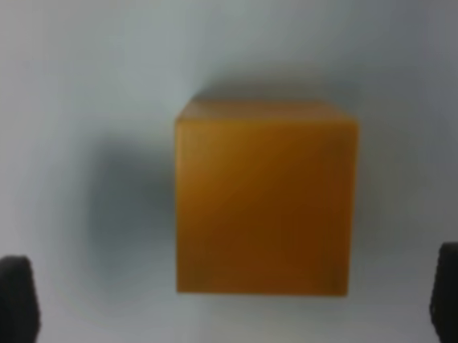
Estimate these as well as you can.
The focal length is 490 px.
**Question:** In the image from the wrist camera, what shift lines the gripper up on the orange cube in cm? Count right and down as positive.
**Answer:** 0.9, -2.3

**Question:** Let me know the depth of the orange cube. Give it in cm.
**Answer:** 10.7

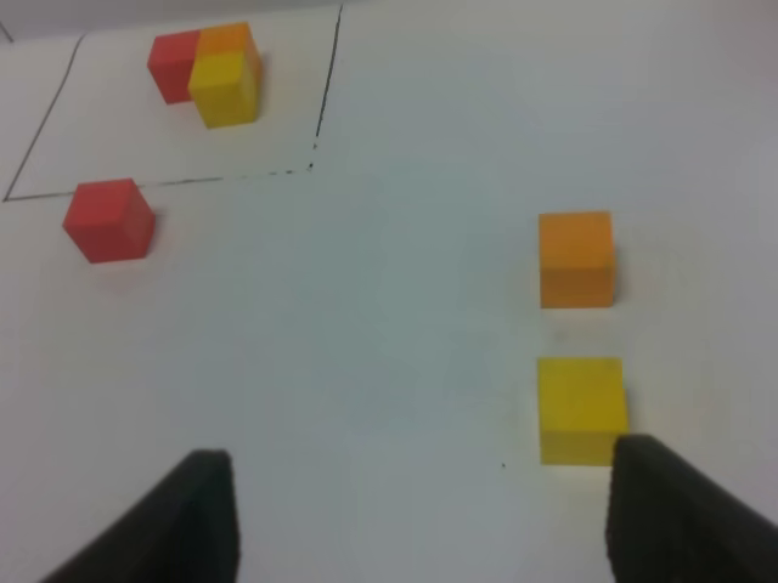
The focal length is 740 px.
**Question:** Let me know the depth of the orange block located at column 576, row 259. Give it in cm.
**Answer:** 40.8

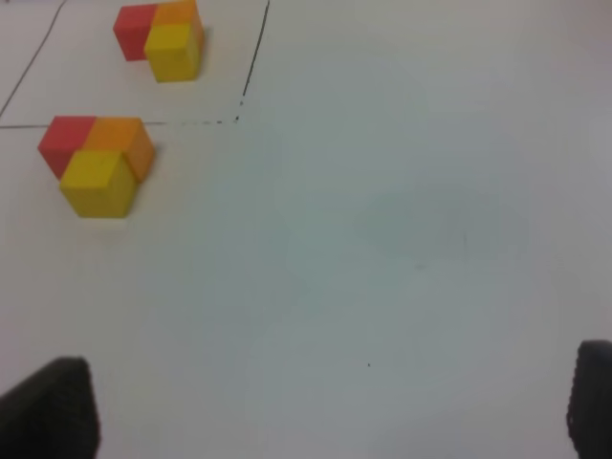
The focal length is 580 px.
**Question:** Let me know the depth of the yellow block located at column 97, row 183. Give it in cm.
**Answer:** 45.7

